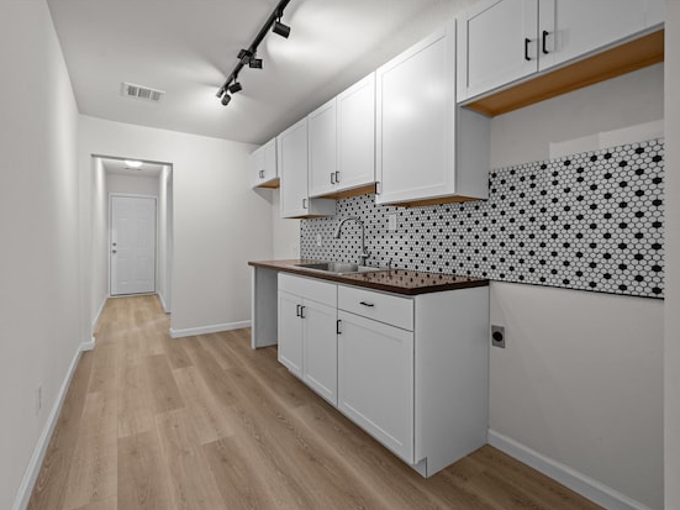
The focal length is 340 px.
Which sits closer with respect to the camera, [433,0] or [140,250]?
[433,0]

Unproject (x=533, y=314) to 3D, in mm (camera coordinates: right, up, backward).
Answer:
(979, -302, -1776)

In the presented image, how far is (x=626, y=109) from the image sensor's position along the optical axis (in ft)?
4.83

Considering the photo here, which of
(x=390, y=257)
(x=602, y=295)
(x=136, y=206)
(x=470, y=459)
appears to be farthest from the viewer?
(x=136, y=206)

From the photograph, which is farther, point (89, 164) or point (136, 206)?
point (136, 206)

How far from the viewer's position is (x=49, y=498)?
1459mm

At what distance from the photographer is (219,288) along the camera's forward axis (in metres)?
4.29

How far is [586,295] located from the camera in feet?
5.21

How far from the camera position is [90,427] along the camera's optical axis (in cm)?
204

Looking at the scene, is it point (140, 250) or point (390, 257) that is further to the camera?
point (140, 250)

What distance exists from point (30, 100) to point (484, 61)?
7.12ft

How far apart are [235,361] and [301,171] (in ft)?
6.29

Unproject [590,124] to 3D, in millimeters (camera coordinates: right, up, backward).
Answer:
(1112, 583, -1573)

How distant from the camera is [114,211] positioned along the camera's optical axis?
21.4 ft

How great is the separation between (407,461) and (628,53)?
1.94m

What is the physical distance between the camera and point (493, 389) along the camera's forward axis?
77.0 inches

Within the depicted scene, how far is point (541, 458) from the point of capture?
174 centimetres

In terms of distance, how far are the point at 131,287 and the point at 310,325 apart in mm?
5922

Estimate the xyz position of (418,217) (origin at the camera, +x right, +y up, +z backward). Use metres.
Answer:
(0.55, 0.26, -2.41)

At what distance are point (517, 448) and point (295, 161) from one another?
2739mm

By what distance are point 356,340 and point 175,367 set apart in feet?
6.50

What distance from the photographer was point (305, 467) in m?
1.73

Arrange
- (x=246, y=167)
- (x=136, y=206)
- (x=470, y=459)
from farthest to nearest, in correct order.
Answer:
1. (x=136, y=206)
2. (x=246, y=167)
3. (x=470, y=459)
